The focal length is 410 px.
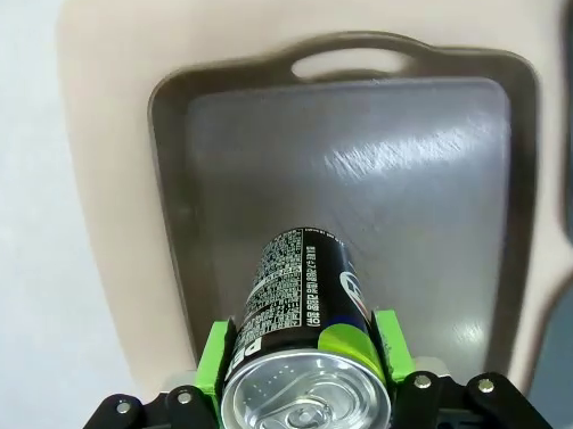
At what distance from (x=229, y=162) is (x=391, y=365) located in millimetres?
215

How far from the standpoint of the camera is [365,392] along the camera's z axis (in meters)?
0.107

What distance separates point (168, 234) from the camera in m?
0.296

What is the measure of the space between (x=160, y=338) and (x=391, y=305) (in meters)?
0.209

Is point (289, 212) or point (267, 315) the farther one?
point (289, 212)

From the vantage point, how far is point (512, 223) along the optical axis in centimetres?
30.8

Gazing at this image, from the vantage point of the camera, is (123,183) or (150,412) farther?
(123,183)

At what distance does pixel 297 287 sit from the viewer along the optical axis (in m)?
0.139

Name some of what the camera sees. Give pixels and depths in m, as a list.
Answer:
- black can [303, 321]: 0.119 m
- glossy brown loop-handled tray [354, 195]: 0.306 m

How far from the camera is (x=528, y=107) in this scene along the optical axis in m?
0.269

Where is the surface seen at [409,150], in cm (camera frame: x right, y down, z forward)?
(9.1, -4.8, 29.5)

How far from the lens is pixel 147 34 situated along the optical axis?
0.888 feet

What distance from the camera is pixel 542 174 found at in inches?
11.89

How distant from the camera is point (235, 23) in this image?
0.883 ft

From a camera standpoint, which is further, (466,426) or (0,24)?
(0,24)

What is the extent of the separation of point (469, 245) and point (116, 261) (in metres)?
0.297

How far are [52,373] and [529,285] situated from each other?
1.612 feet

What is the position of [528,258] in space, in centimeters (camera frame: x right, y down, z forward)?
(20.0, 3.6, 29.9)
